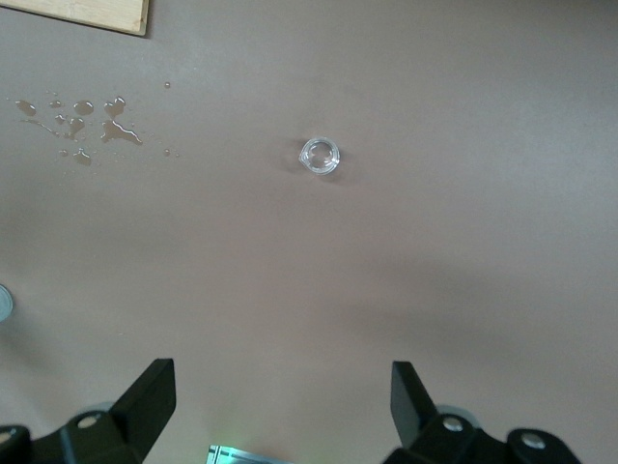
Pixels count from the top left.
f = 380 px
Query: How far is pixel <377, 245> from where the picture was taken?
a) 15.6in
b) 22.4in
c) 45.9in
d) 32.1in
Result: b)
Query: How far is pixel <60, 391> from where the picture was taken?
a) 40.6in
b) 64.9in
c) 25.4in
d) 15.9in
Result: c)
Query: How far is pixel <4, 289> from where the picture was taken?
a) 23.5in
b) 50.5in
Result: a)
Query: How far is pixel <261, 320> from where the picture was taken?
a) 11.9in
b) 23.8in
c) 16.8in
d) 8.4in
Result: b)
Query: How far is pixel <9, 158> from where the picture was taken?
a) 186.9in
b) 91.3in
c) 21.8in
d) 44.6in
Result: c)
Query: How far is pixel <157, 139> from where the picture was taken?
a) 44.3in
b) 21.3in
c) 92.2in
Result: b)
